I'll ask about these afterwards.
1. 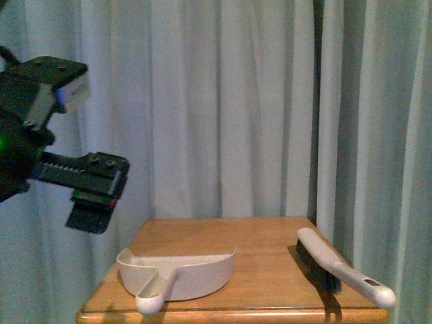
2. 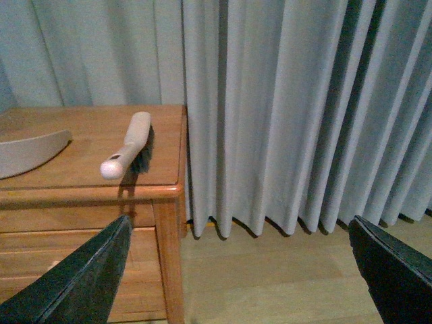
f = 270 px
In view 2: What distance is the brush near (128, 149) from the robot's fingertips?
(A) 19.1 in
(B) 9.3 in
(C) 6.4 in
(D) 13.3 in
D
